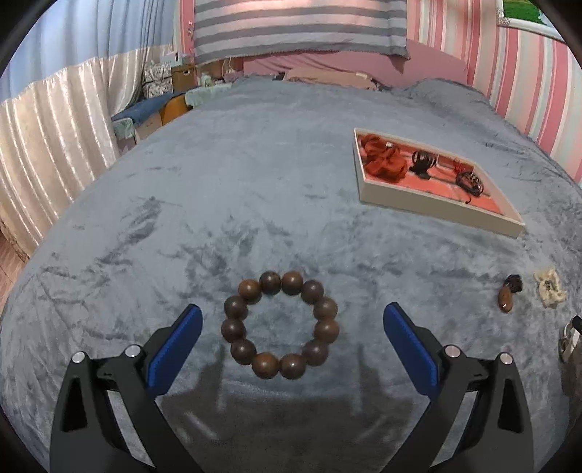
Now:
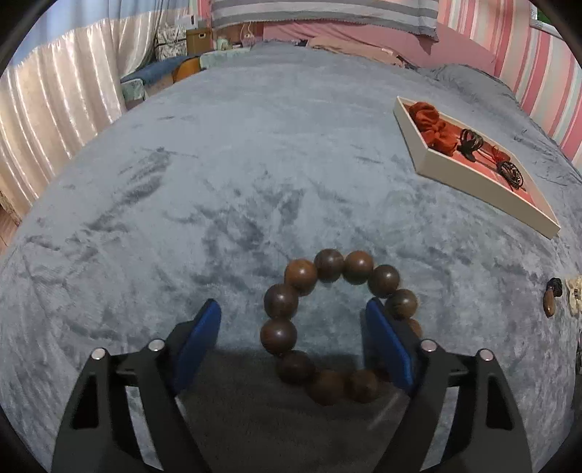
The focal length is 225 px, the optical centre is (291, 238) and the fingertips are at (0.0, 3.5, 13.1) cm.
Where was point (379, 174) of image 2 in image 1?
[322, 208]
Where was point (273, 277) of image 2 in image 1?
[232, 292]
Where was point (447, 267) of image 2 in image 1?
[374, 278]
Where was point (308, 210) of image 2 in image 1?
[259, 244]
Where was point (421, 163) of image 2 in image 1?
[362, 193]
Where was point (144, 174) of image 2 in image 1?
[141, 220]
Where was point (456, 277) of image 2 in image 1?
[384, 286]
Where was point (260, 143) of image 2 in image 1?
[228, 191]
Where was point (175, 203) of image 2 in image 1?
[166, 243]
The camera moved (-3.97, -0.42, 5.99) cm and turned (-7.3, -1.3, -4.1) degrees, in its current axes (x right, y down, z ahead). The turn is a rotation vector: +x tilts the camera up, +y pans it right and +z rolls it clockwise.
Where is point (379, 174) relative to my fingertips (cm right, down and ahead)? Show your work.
In image 1: (322, 208)
Lens distortion: too large to triangulate
Estimated depth ≈ 20.7 cm
Right of the camera ≈ 8.9 cm
Down from the camera ≈ -6.5 cm
Offset = (right, down, depth) - fingertips = (8.9, -6.5, 20.7) - (0.0, 3.5, 13.1) = (8.9, -10.0, 7.6) cm
Is that point where the fingertips would close? no
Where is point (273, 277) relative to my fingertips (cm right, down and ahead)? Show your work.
In image 1: (232, 292)
Lens distortion: too large to triangulate
Estimated depth ≈ 13.5 cm
Right of the camera = (x - centre x) × depth / focal length = (273 - 291) × 13.5 / 225 = -1.1 cm
Down from the camera = (y - centre y) × depth / focal length = (277 - 238) × 13.5 / 225 = 2.3 cm
Offset = (right, down, depth) - fingertips = (-1.1, 2.3, 13.5) - (0.0, 3.5, 13.1) = (-1.1, -1.2, 0.4) cm
Is that point where the fingertips would close? maybe
